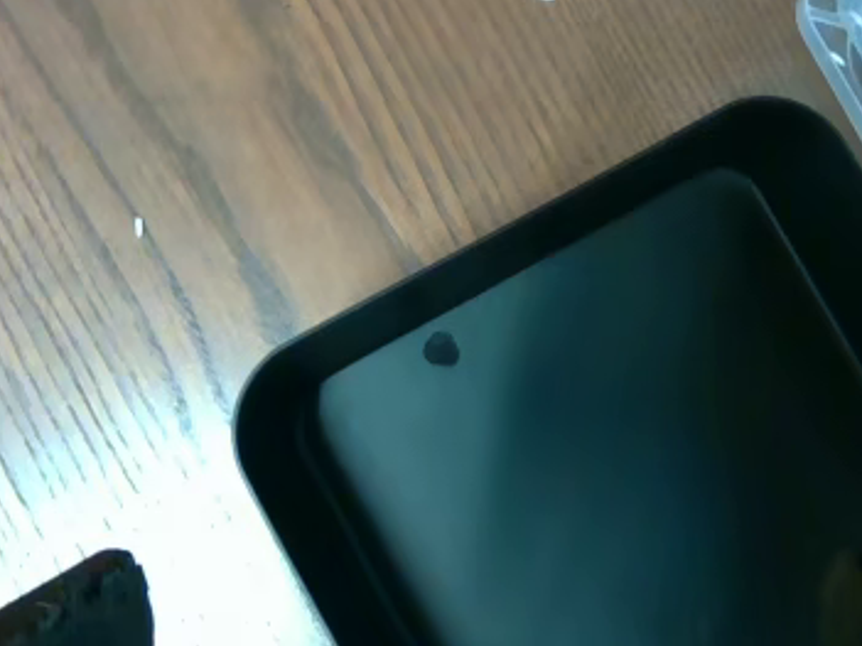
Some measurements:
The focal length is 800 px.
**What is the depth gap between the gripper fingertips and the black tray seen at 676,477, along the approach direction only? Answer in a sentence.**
Along where the gripper points, the separation between its tips and the black tray seen at 676,477 is 5.3 inches.

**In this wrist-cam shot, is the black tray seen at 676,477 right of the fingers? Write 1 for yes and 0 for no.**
1

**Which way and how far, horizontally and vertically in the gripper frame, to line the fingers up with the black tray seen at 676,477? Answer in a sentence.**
The in-plane displacement from the gripper axis to the black tray seen at 676,477 amounts to 2.5 inches to the right and 3.4 inches down.

